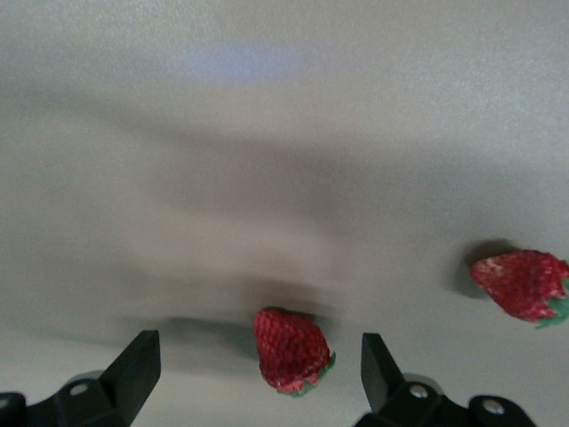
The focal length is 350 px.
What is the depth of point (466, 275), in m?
0.157
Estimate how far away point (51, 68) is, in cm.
11.9
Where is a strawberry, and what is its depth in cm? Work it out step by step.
Pixel: (295, 358)
Edge pixels: (255, 317), (318, 380)
Size in pixels = sqrt((318 - 255)^2 + (380 - 317)^2) = 89 px
Actual size: about 3.7 cm
Distance from the camera = focal length * actual size / size in pixels = 350 * 3.7 / 89 = 14.6 cm
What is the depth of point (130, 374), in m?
0.122
